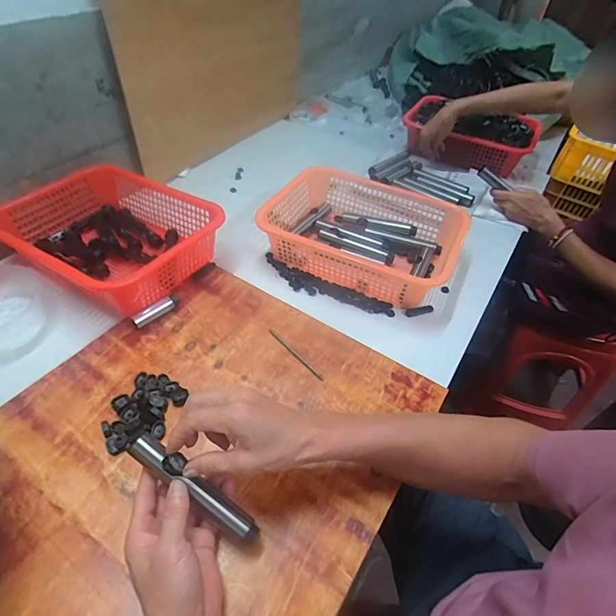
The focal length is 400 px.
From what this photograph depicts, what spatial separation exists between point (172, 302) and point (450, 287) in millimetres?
481

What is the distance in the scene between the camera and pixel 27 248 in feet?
1.891

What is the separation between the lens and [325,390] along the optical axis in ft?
1.753

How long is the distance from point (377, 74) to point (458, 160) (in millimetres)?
685

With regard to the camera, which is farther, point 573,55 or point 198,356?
point 573,55

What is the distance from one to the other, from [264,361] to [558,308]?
0.732 m

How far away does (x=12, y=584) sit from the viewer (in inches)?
14.67

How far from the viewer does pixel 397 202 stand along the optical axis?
777 mm

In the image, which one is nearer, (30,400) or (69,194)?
(30,400)

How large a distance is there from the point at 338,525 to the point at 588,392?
0.970 m

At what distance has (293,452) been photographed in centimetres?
37.7

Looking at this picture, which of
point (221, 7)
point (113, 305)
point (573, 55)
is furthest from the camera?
point (573, 55)

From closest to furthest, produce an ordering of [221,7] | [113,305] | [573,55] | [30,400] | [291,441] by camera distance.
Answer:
[291,441], [30,400], [113,305], [221,7], [573,55]

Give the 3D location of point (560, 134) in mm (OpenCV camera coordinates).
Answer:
(768, -527, 1202)

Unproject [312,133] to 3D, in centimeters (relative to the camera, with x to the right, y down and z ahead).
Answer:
(1.3, -50.6, 114.5)

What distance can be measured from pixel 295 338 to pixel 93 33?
0.604m

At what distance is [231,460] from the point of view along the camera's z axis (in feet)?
1.194

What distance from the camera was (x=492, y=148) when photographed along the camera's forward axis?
0.969 meters

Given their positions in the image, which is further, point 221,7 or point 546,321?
point 546,321

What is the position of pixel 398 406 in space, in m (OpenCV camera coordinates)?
(0.120, 0.131, 0.525)

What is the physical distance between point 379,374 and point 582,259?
1.894ft

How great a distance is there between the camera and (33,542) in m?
0.397

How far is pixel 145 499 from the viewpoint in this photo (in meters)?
0.380
